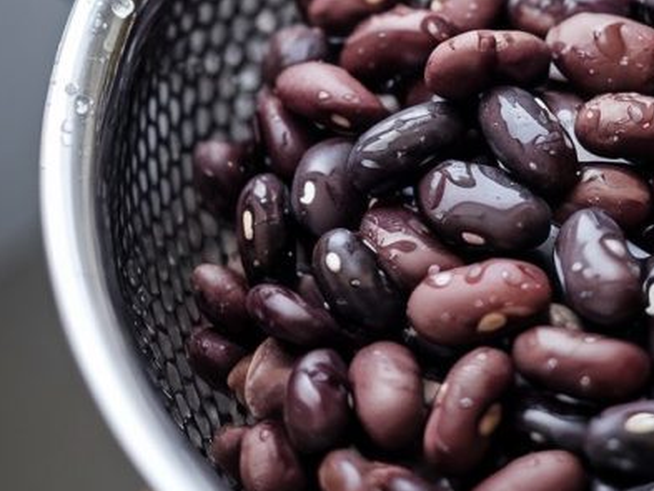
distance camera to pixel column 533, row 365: 281 millimeters
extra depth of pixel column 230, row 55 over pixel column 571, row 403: 51 millimeters
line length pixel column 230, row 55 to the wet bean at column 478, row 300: 65 millimeters
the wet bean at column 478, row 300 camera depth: 283 millimeters
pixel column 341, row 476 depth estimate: 273 millimeters
